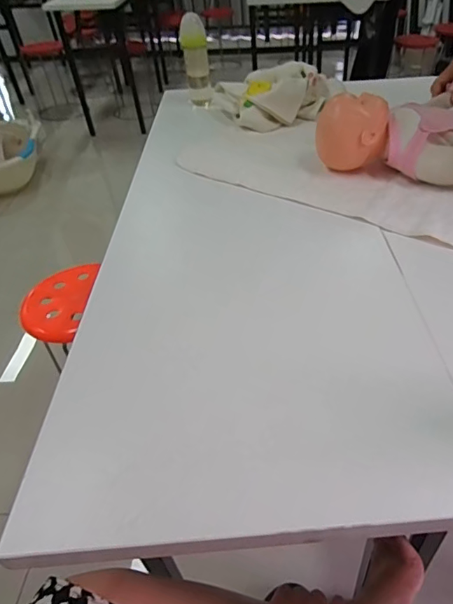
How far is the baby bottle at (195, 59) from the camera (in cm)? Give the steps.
Edge pixels: (189, 11), (202, 106)
Real span ≈ 22.5 cm
Span in the image = √((202 - 189)² + (106 - 11)²) = 96 px
Focal length ≈ 440 px
Depth = focal length · real span / span in the image = 440 · 22.5 / 96 = 103.1 cm
